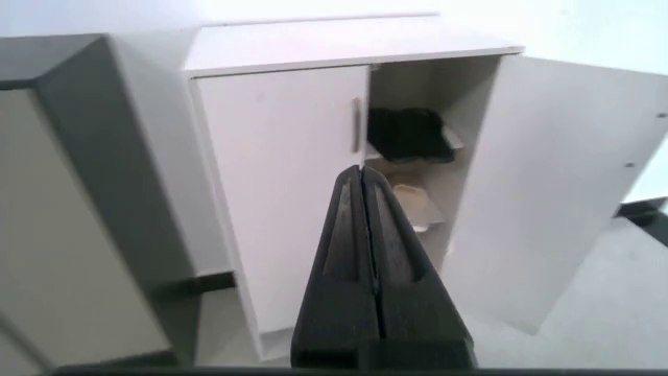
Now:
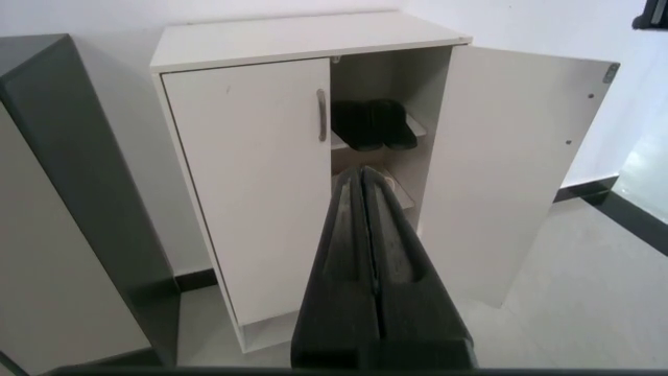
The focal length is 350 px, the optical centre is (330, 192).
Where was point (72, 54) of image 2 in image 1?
[108, 54]
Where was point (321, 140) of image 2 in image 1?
[354, 150]
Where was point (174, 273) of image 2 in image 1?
[197, 273]
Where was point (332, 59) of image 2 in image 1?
[372, 66]
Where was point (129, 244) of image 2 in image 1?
[155, 245]
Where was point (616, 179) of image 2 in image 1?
[664, 199]
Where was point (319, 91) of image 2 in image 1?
[355, 100]
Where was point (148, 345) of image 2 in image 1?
[167, 345]
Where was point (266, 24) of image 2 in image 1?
[302, 27]
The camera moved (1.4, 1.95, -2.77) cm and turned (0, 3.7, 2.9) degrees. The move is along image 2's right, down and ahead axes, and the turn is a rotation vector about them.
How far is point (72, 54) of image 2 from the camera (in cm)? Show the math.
Match in image 1: (108, 54)
Lens distortion: small
Corrected for the turn = (108, 54) rotated by (0, -3.7, -2.9) degrees = (68, 60)
Shift in y = 60 - 54 = 6 px, too small to triangulate
Estimated depth: about 62.2 cm
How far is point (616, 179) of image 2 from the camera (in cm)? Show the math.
Match in image 1: (664, 199)
Lens distortion: small
Corrected for the turn = (664, 199) rotated by (0, -3.7, -2.9) degrees = (623, 183)
Shift in x = 623 - 616 = 7 px, too small to triangulate
Estimated depth: about 143.7 cm
